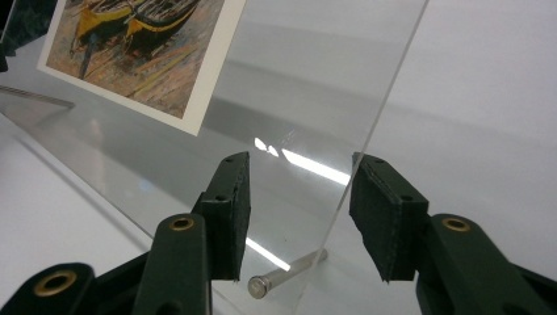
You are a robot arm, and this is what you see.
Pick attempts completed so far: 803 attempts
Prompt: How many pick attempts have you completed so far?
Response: I have completed 803 pick attempts so far.

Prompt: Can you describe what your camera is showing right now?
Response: Two black gripper fingers are on either side of the edge of a clear panel that has a white-bordered picture of boats on it, with a white surface behind.

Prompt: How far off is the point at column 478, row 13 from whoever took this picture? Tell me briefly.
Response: About 0.282 meters from the camera.

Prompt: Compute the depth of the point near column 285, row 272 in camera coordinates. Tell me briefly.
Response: Roughly 0.157 meters from the viewpoint.

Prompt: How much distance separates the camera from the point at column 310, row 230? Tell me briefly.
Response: Roughly 0.170 meters.

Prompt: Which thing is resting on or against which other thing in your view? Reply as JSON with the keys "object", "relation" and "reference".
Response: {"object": "picture of boats", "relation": "on", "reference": "clear panel"}

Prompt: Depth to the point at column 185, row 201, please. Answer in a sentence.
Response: Its depth is about 0.200 meters.

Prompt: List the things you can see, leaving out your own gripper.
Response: boat picture, clear panel, metal rods, white surface

